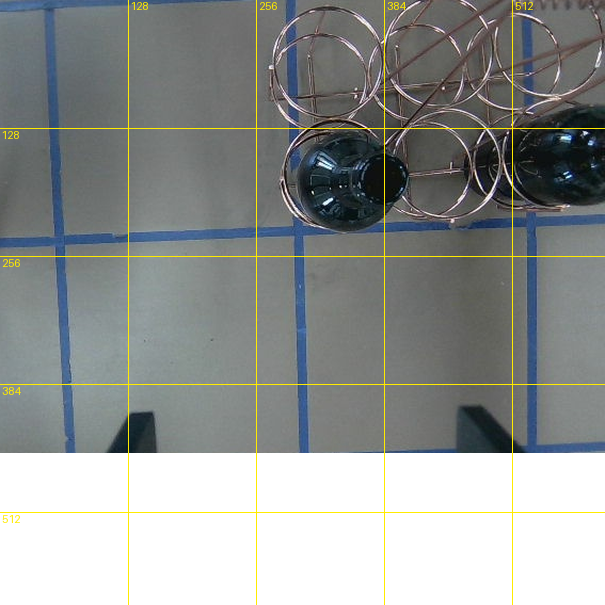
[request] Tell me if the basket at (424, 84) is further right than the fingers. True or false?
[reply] True.
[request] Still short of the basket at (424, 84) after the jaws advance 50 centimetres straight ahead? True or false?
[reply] False.
